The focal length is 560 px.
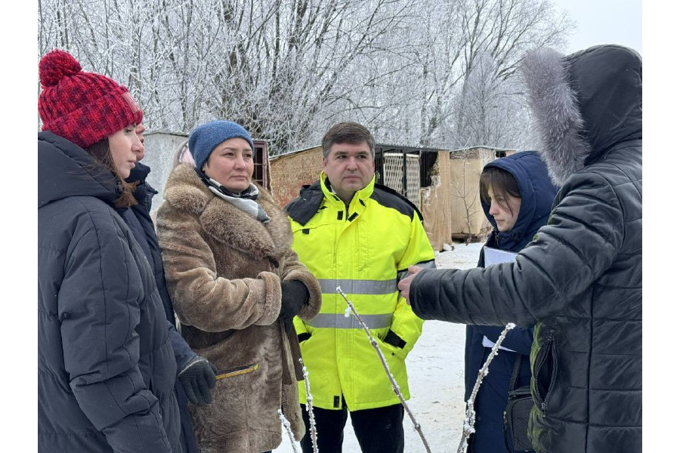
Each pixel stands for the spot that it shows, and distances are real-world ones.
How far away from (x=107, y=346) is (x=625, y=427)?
1226 mm

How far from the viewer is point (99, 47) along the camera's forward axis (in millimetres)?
8180

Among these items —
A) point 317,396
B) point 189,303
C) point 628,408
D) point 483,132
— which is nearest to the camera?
point 628,408

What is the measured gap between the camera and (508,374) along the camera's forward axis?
2102 millimetres

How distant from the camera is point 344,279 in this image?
252 centimetres

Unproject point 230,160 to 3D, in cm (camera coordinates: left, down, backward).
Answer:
(42, -25, -211)

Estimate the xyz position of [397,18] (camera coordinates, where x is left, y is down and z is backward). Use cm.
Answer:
(-125, -457, -1219)

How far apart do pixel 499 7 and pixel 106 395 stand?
71.3ft

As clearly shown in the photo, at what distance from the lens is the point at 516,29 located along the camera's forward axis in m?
20.8

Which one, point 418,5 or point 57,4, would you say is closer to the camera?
point 57,4

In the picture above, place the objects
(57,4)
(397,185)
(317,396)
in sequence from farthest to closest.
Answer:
(397,185), (57,4), (317,396)

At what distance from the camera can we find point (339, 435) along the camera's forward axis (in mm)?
2564

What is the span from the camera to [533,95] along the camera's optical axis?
60.1 inches

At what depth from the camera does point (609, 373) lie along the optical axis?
1.31 meters

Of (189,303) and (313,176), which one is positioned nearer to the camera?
(189,303)

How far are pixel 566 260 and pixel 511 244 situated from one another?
0.89 metres

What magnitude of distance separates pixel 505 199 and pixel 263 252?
941mm

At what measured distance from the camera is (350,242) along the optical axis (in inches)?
100

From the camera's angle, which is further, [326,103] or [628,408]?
[326,103]

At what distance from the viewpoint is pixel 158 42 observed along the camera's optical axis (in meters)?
8.91

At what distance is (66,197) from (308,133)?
1018 cm

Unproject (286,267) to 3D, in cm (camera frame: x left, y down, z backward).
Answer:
(22, 17, -233)

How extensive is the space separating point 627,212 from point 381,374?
58.0 inches
